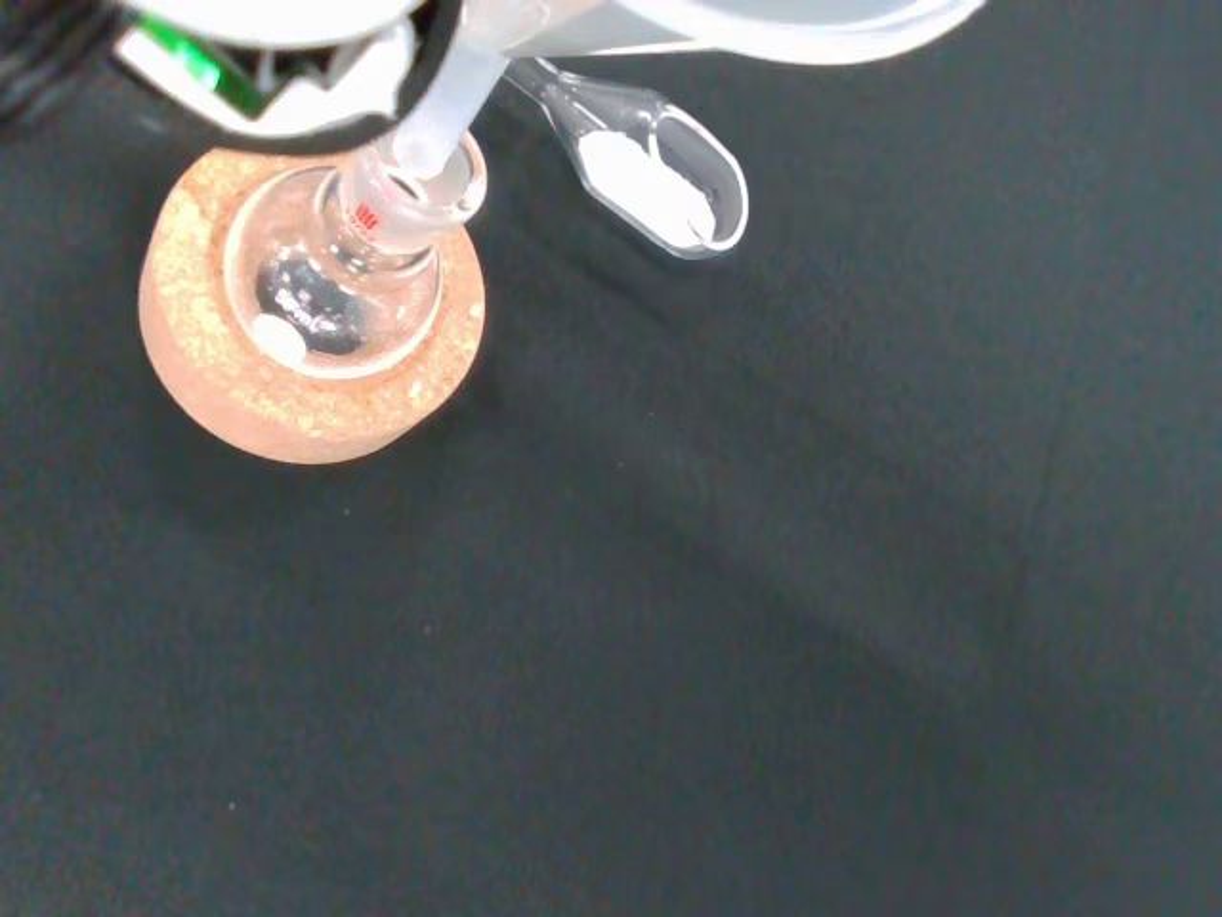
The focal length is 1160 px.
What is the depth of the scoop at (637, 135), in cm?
33.8
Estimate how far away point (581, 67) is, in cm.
36.1
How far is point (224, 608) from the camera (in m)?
0.278
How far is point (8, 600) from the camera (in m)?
0.257
